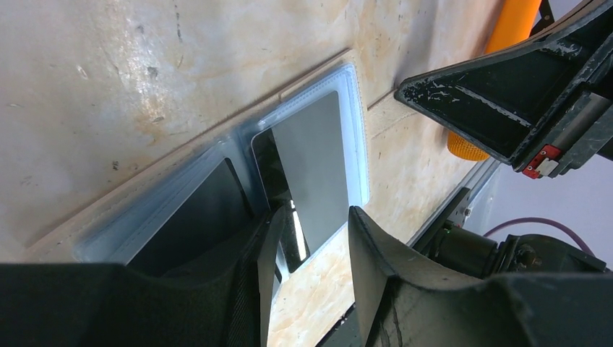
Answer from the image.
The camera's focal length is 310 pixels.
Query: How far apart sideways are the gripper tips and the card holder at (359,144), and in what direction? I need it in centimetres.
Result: right by 3.0
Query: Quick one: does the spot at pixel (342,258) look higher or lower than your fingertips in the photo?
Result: lower
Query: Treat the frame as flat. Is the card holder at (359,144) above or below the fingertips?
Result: above
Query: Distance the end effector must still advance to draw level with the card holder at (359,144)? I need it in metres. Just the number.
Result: 0.060
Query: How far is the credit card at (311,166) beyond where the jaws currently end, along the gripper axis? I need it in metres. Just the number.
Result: 0.030
